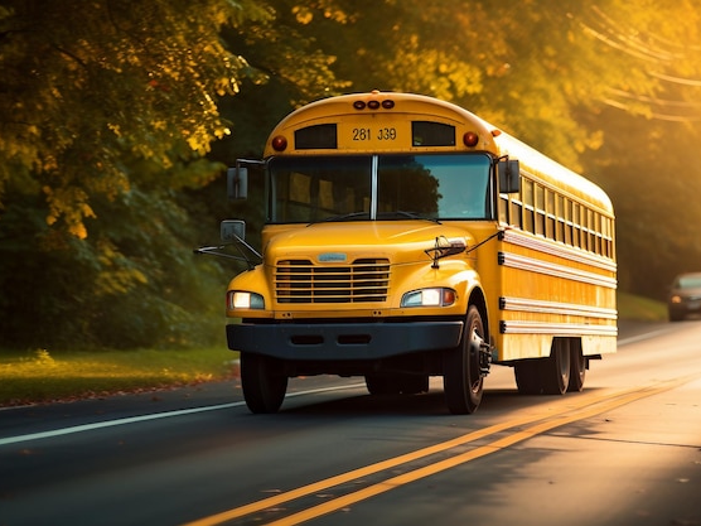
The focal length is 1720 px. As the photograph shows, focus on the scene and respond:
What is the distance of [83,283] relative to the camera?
3044cm

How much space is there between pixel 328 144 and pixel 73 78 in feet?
21.0

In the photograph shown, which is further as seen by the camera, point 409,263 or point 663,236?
point 663,236

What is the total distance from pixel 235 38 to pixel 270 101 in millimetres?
1636

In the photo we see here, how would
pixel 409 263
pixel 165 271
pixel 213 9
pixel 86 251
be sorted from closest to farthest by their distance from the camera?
pixel 409 263 → pixel 213 9 → pixel 86 251 → pixel 165 271

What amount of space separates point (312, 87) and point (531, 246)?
979cm

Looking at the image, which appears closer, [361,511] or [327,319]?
[361,511]

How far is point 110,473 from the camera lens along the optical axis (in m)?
11.4

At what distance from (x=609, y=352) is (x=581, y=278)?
121 inches

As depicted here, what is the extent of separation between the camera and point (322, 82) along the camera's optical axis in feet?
91.0

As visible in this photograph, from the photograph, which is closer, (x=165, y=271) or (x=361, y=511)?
(x=361, y=511)

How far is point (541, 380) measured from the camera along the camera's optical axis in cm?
2067

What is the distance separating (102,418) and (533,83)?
22.8m

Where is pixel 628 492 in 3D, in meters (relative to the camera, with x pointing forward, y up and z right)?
(10.32, -1.38, 1.67)

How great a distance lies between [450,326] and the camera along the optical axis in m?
15.5

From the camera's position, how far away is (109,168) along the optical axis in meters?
24.9

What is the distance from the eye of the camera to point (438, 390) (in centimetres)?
2115

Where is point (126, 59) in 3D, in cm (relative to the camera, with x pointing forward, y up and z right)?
(2153, 253, -279)

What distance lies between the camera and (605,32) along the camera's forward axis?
42.2m

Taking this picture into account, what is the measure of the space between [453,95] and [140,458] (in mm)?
24466

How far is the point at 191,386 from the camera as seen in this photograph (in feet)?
74.5

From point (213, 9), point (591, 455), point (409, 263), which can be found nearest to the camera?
point (591, 455)

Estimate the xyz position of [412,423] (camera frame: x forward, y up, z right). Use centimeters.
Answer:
(1539, -143, 56)
